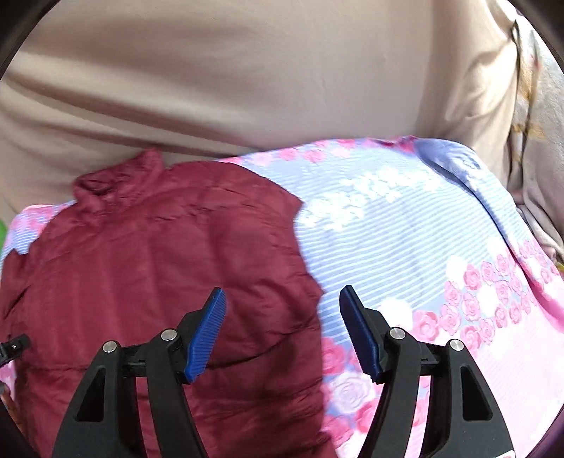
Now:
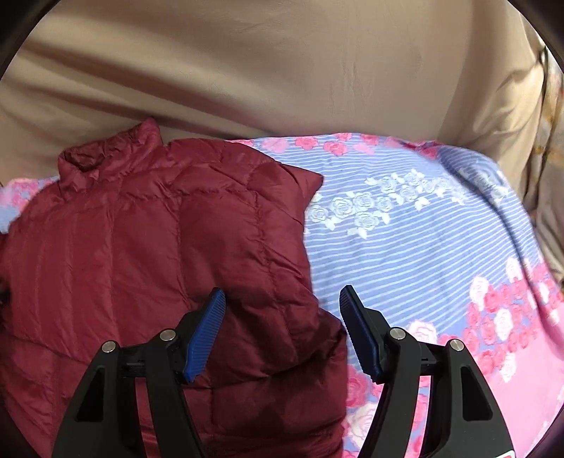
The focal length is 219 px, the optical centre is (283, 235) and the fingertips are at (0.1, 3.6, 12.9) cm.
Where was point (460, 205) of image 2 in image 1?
[433, 193]
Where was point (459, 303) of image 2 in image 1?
[435, 282]
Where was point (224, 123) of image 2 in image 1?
[215, 145]
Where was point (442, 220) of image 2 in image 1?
[414, 208]
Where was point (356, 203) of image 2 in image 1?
[332, 202]
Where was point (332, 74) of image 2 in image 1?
[303, 90]
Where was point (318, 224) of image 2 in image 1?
[298, 224]
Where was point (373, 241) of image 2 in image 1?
[347, 233]
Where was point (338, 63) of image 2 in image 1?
[308, 80]
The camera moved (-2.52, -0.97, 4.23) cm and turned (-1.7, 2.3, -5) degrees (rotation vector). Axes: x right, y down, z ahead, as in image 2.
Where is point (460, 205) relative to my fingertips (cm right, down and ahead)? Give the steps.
Same point in image 1: (433, 193)
Lens distortion: too large to triangulate
Depth ~ 21.1 cm
Right of the camera ~ 22.9 cm
Down from the camera ~ -3.9 cm
From the fingertips = (right, down, depth) - fingertips = (22.9, -3.9, 21.1) - (0.1, 3.6, 12.9) = (22.8, -7.5, 8.2) cm
Between the fingers? no
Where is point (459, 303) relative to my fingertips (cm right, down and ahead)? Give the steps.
Same point in image 1: (435, 282)
Lens distortion: too large to triangulate
Depth ~ 15.7 cm
Right of the camera ~ 17.7 cm
Down from the camera ~ 6.9 cm
From the fingertips = (right, down, depth) - fingertips = (17.7, 6.9, 15.7) - (0.1, 3.6, 12.9) = (17.6, 3.3, 2.8) cm
Between the fingers? no
